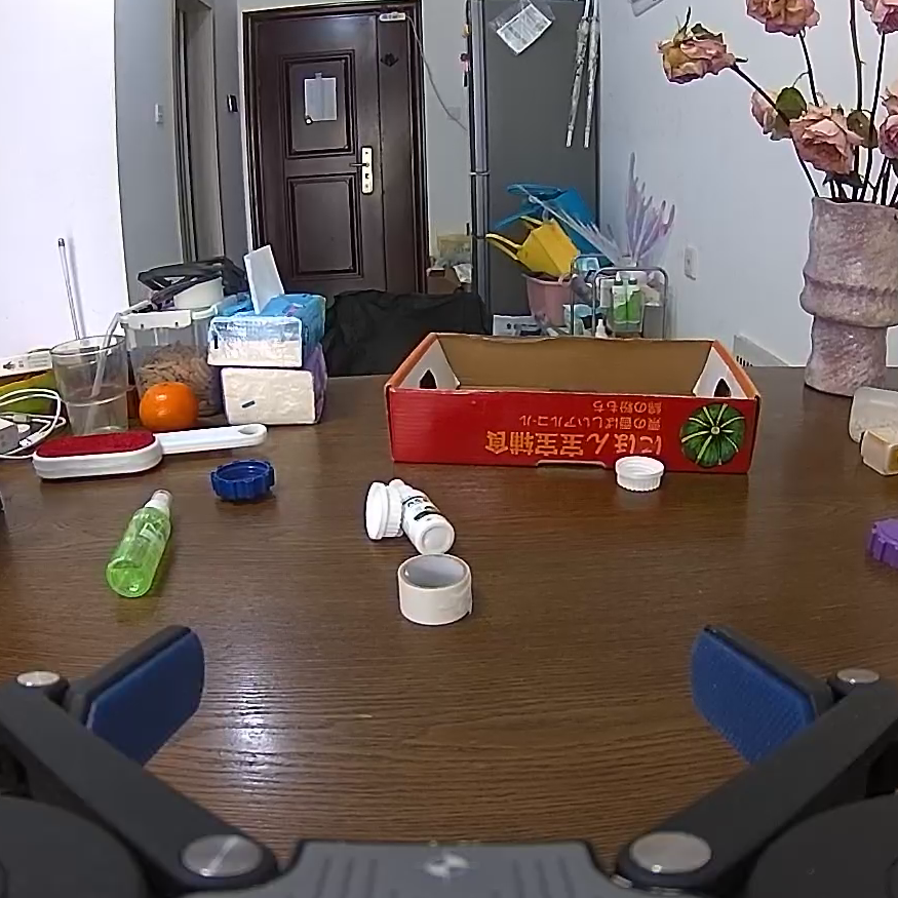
Trimming one side off the image so that the white cap at (638,474) is cut out, which side goes, the left or right? right
If a flashlight at the blue cap at (245,478) were aimed straight at the white tape roll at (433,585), which way across the photo would its beam point, right or left? right
Filling the blank in 'the blue cap at (245,478) is to the ___ of the white cap at (638,474)', which word makes it true, left or right? left
